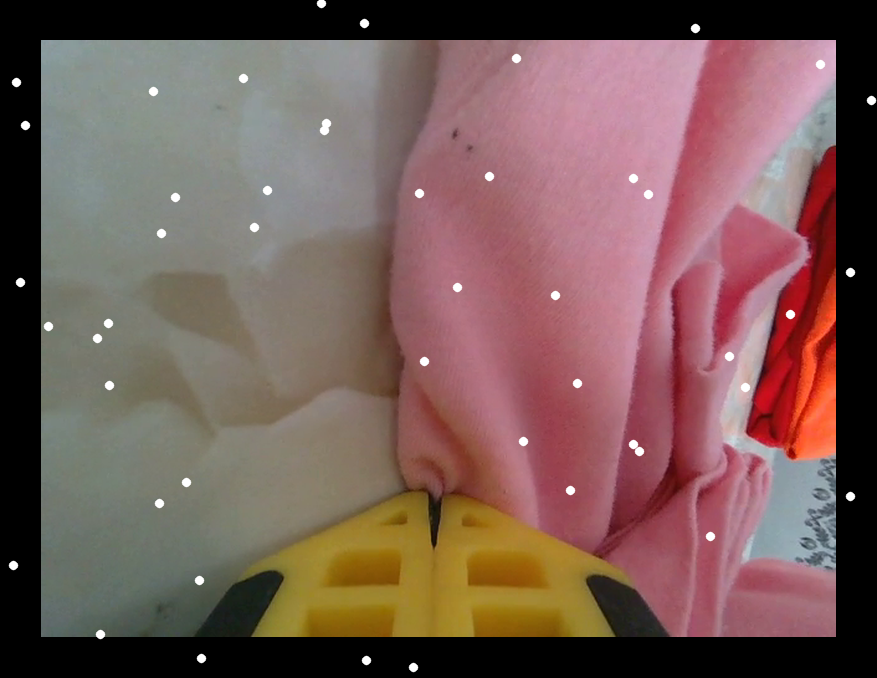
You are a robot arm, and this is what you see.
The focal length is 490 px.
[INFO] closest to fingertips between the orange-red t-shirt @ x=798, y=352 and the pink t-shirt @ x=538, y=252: The pink t-shirt
